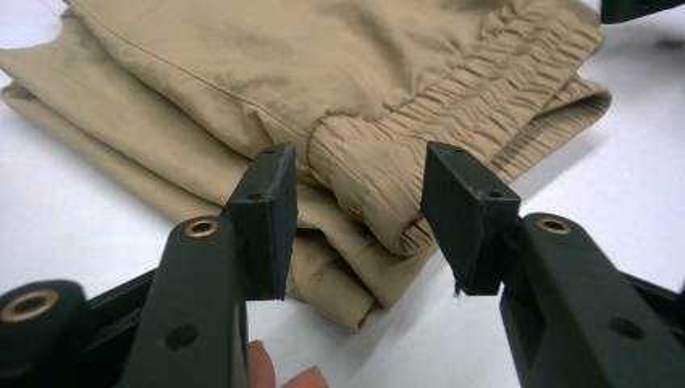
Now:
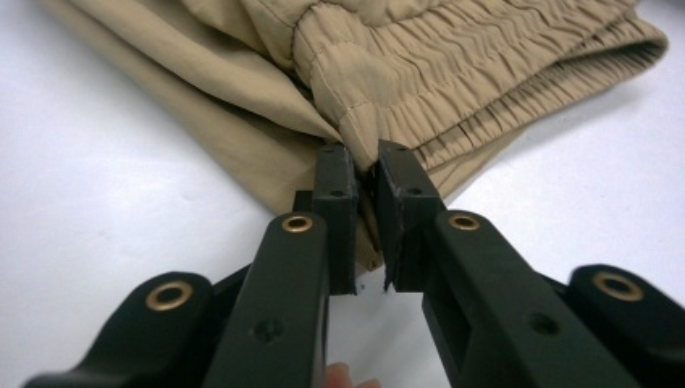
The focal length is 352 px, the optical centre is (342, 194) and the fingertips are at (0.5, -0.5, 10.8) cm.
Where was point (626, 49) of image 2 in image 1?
[579, 103]
